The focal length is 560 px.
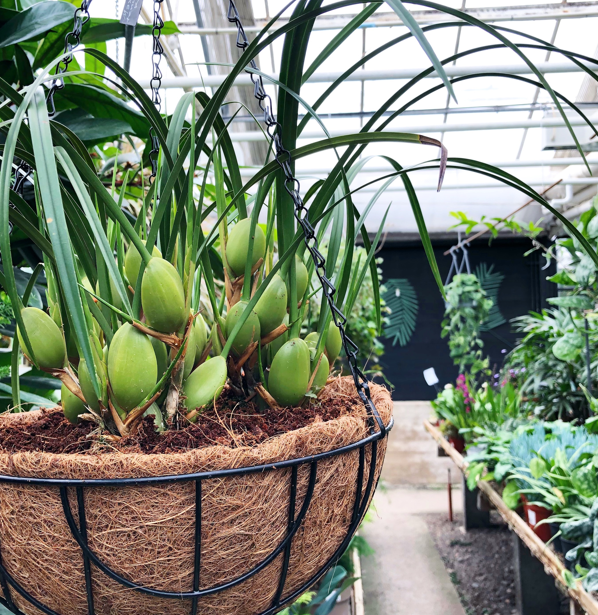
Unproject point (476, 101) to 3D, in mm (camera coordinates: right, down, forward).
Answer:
(1614, -1877, 5132)

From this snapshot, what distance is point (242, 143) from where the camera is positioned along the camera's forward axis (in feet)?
16.3

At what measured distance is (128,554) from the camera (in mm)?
361

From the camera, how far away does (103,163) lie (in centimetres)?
129

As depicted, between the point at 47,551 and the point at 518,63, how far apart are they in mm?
3094

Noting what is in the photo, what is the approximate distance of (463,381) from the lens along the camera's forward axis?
14.3 feet

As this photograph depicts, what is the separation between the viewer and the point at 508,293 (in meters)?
6.73

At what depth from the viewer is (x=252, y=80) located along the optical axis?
0.52 meters

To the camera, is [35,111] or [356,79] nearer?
[35,111]

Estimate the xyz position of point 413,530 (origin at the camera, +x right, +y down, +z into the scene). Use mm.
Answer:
(758, 1476, 3778)

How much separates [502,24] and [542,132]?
4.09 feet

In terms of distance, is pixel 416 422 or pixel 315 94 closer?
pixel 315 94

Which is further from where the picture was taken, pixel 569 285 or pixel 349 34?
pixel 569 285

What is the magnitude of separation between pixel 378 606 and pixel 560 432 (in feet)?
3.99

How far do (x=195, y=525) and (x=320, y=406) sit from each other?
0.20 meters

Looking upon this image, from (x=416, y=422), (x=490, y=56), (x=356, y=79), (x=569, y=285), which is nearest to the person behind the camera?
(x=356, y=79)

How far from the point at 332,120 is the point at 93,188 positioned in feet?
15.1

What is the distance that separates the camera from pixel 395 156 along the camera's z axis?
18.6ft

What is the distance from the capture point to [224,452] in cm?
36

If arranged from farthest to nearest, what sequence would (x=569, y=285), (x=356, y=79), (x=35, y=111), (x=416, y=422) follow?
(x=416, y=422) > (x=569, y=285) > (x=356, y=79) > (x=35, y=111)

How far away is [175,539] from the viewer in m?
0.36

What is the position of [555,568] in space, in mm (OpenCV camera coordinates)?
(786, 799, 1761)

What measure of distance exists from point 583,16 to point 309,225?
4942 millimetres
